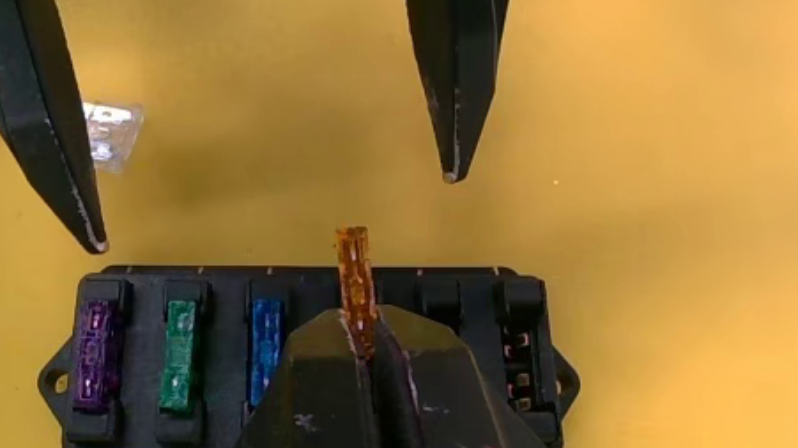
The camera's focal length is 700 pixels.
Seen by the camera, which item is not farther right, the blue fuse located at (266, 308) or the purple fuse located at (96, 369)?
the purple fuse
If this camera image were flipped horizontally twice, which side of the orange fuse located at (360, 307) would the green fuse located at (183, 339) be on: right or left?
left
If the lens is focused on the blue fuse located at (266, 308), should I tell the photographer to turn the focus farther or nearer to sharpen the orange fuse located at (360, 307)?
nearer
To set a sponge in the same half of the image as the purple fuse located at (96, 369), should the robot put it in the right or left half?
left
If the gripper were directly over the orange fuse located at (360, 307) but should be over the green fuse located at (183, 339), which way should it shift to correct the error, right or left?
left
A gripper starting at the camera moves straight at a fixed speed. Which of the green fuse located at (183, 339) or the orange fuse located at (360, 307) takes more time to reach?
the green fuse
